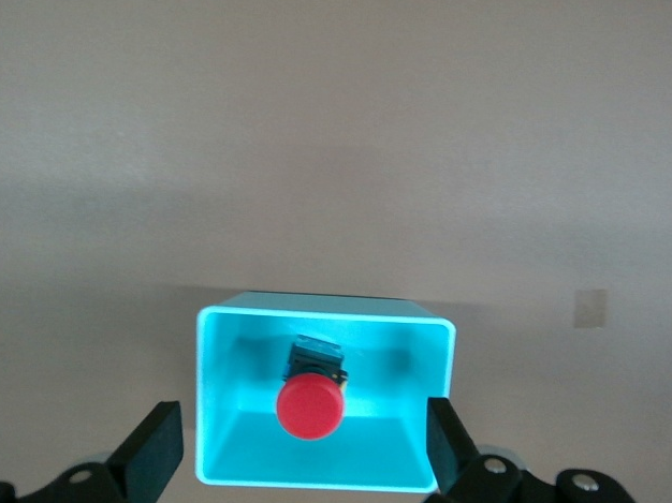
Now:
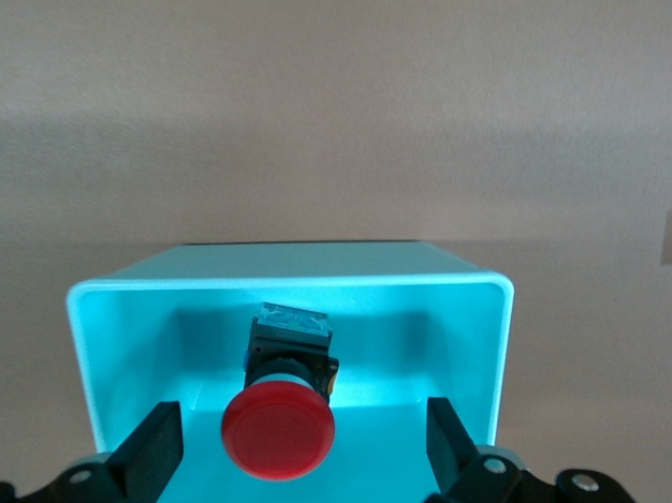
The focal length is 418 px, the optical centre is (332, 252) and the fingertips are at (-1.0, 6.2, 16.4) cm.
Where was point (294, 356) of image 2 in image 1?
[320, 367]
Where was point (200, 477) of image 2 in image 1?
[247, 450]
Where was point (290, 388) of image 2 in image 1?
[320, 379]
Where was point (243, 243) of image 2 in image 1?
[288, 293]
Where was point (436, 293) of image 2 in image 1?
[412, 336]
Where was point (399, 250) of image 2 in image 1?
[389, 304]
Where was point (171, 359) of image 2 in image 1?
[233, 370]
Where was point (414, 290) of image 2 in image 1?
[398, 333]
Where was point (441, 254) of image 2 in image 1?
[417, 307]
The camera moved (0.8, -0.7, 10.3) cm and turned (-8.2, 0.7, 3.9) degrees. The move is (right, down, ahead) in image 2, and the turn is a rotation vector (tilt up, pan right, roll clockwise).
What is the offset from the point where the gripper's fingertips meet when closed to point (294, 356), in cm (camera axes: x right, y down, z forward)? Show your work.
In image 1: (320, 367)
Lens distortion: small
Without the rotation = (320, 367) rotated by (8.2, -0.7, -3.9) degrees = (321, 305)
Disparity in y = 305 - 356 = -51 px
Pixels from centre = 305 - 252 = 53 px
Depth = (focal length × move down - pixels from centre × move ahead) / disparity = (418 × (-0.7) - 53 × 10.3) / (-51) = (-292.6 - 545.9) / (-51) = -838.5 / (-51) = 16.4 cm
Right of the camera = (x - centre x) × depth / focal length = (294 - 332) × 16.4 / 418 = -1.5 cm
Down from the camera = (y - centre y) × depth / focal length = (356 - 252) × 16.4 / 418 = 4.1 cm
From the fingertips = (right, down, depth) - fingertips = (-1.5, 4.1, 16.4) - (-1.0, 6.2, 16.4) = (-0.5, -2.1, 0.0) cm
Between the fingers? no
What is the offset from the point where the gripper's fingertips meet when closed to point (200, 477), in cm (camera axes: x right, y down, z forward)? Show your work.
In image 1: (247, 450)
Lens distortion: small
Without the rotation = (247, 450) rotated by (8.2, -0.7, -3.9) degrees = (258, 386)
Disparity in y = 386 - 477 = -91 px
Pixels from centre = 386 - 252 = 134 px
Depth = (focal length × move down - pixels from centre × move ahead) / disparity = (418 × (-0.7) - 134 × 10.3) / (-91) = (-292.6 - 1380.2) / (-91) = -1672.8 / (-91) = 18.4 cm
Right of the camera ≈ -5.9 cm
Down from the camera ≈ 10.1 cm
From the fingertips = (right, down, depth) - fingertips = (-5.9, 10.1, 18.4) - (-1.0, 6.2, 16.4) = (-4.9, 3.9, 2.0) cm
Between the fingers? no
